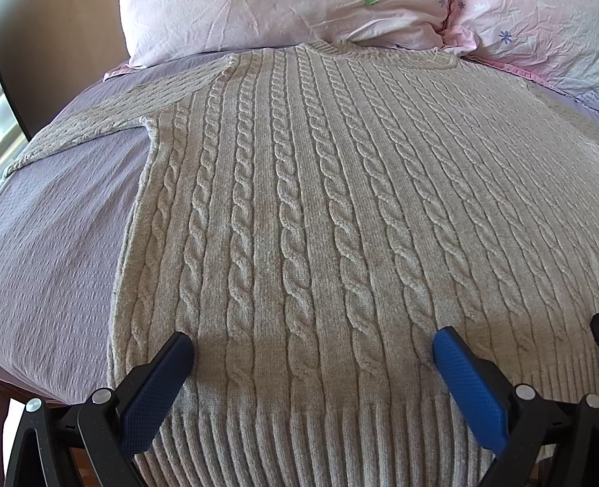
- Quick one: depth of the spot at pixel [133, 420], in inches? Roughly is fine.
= 2
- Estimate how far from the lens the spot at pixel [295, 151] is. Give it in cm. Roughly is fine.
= 16
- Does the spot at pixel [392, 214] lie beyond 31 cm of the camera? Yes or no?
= no
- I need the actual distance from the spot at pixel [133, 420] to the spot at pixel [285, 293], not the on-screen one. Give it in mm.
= 73
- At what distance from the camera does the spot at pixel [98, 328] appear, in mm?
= 112
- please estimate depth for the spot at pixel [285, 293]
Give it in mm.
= 112
